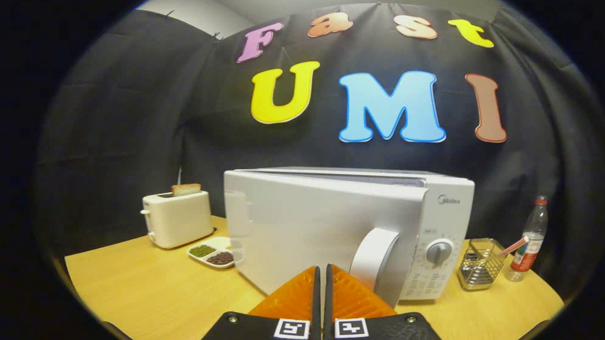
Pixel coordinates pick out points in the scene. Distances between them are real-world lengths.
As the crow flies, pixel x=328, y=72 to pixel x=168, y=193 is 0.723m.
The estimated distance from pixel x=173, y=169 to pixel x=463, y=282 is 1.198m.
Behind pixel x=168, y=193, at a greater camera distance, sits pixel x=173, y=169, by 0.355m.
